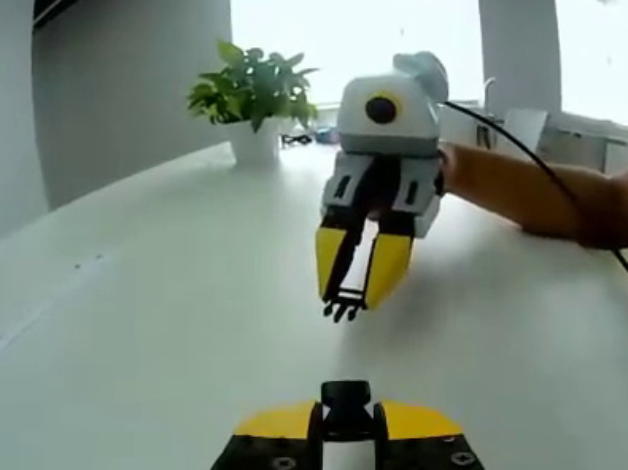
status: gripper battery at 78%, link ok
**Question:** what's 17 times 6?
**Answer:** 102

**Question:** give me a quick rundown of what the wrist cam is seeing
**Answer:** A hand-held gripper with yellow and black fingers is held over a white table by someone reaching in from the right. A leafy plant in a white pot sits further back, with bright windows behind it. The camera's own yellow and black jaws show at the bottom edge.

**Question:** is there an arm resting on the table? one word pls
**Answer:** Yes

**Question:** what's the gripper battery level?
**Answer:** 78%

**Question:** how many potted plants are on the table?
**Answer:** Just one.

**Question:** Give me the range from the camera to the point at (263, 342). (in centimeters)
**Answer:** 22.4 cm

